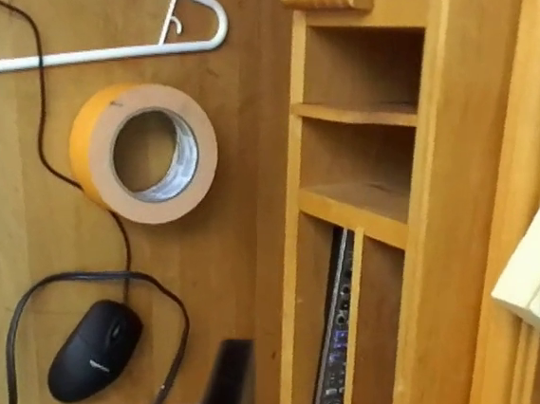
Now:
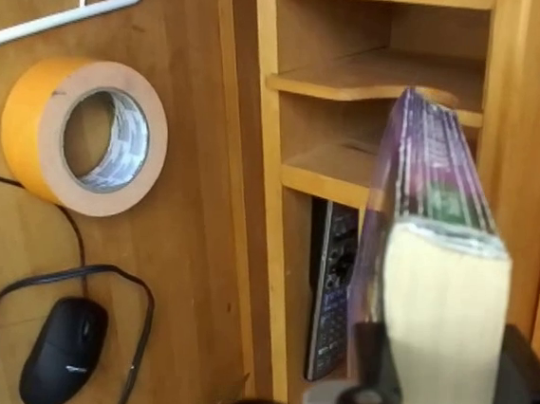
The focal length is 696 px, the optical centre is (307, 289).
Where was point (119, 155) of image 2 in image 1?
[173, 176]
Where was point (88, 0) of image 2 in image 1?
[167, 40]
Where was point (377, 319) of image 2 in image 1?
moved
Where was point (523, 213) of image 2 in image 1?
[456, 203]
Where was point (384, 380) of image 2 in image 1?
on the gripper
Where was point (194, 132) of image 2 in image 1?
[256, 175]
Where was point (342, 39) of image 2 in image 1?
[378, 84]
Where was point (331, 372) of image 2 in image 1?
out of view
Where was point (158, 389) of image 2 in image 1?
out of view
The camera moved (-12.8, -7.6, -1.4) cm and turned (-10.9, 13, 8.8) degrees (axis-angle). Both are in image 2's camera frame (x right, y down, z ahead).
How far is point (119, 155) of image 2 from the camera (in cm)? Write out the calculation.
Match in image 1: (173, 176)
Lens distortion: small
Corrected for the turn = (173, 176) rotated by (10.9, -13, -8.8) degrees = (-42, 57)
Parallax in x = -42 - 119 = -161 px
Pixels from centre = -42 - 307 = -349 px
Depth = (focal length · move right - pixels from centre · move ahead) / parallax = (696 · (-12.8) - (-349) · (-1.4)) / (-161) = (-8908.8 - 488.6) / (-161) = -9397.4 / (-161) = 58.4 cm
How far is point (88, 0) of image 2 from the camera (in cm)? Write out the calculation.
Match in image 1: (167, 40)
Lens distortion: small
Corrected for the turn = (167, 40) rotated by (10.9, -13, -8.8) degrees = (-88, -110)
Parallax in x = -88 - 88 = -176 px
Pixels from centre = -88 - 307 = -395 px
Depth = (focal length · move right - pixels from centre · move ahead) / parallax = (696 · (-12.8) - (-395) · (-1.4)) / (-176) = (-8908.8 - 553) / (-176) = -9461.8 / (-176) = 53.8 cm
